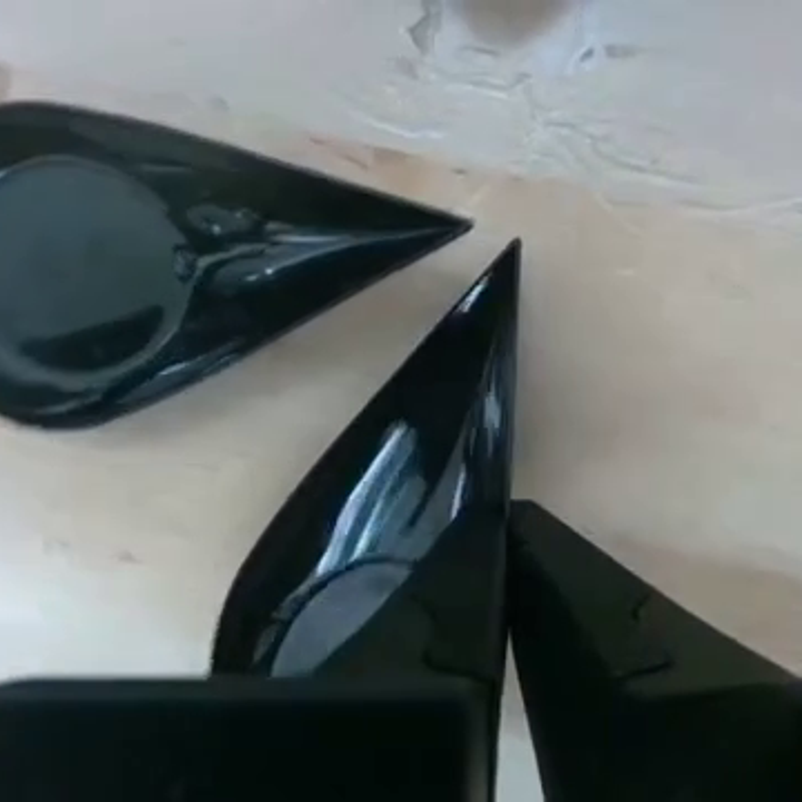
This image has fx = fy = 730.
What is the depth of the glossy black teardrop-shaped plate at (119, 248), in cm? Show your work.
Real size ≈ 4.6 cm
Opposite edges: (129, 410), (205, 140)
Size in pixels = sqrt((205 - 129)^2 + (410 - 140)^2) = 280 px
Depth = focal length * real size / size in pixels = 730 * 4.6 / 280 = 12.0 cm
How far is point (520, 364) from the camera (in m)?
0.123
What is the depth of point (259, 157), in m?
0.113
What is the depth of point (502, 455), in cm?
11.5
